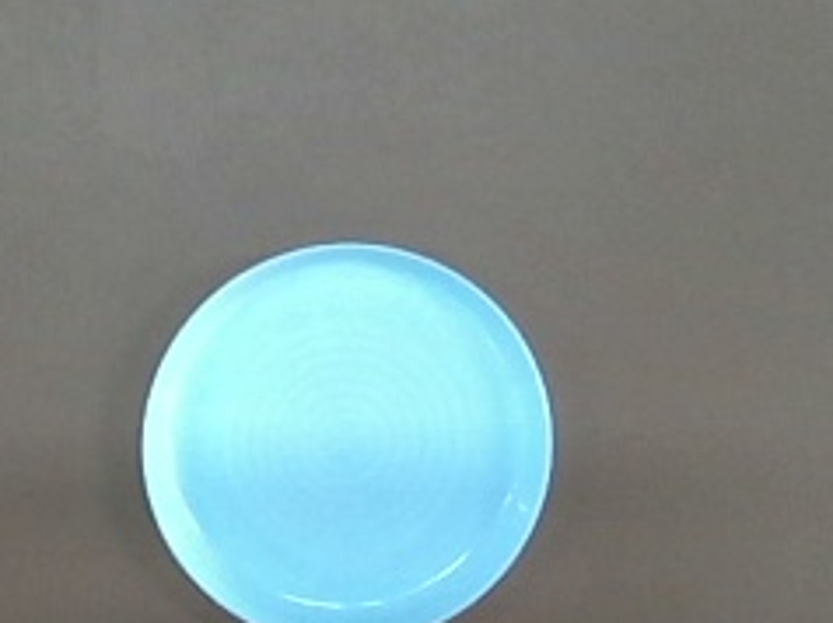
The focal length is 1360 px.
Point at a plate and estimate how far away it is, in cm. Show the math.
Position in the image: (348, 428)
Edge pixels: (145, 444), (551, 444)
Apparent span = 551 - 145 = 406 px
Physical span ≈ 18.5 cm
Distance = focal length · physical span / apparent span = 1360 · 18.5 / 406 = 62.0 cm
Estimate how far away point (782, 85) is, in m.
0.603
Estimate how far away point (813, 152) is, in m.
0.608
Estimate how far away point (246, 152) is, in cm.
61.0
